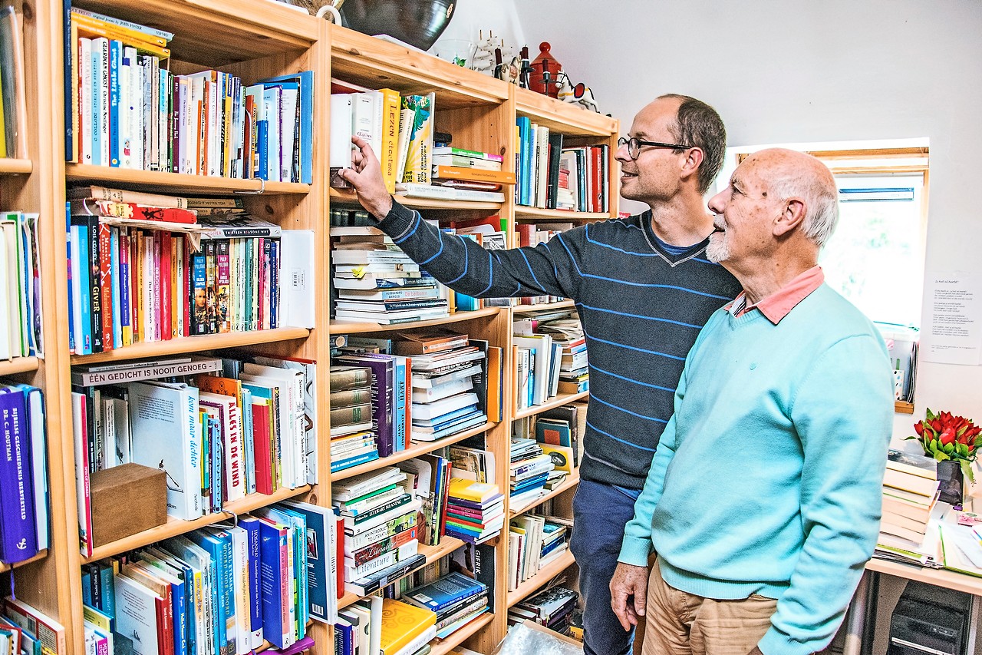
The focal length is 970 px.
**Question:** Which one is less deep in the scene, the yellow book seen at (x=390, y=137) or the brown box seen at (x=126, y=501)?
A) the yellow book B) the brown box
**Answer:** B

**Question:** Width across the yellow book seen at (x=390, y=137), please.
A) 3 centimeters B) 2 centimeters
**Answer:** A

**Question:** What is the maximum extent of the yellow book seen at (x=390, y=137)?
A) 12 centimeters B) 22 centimeters
**Answer:** B

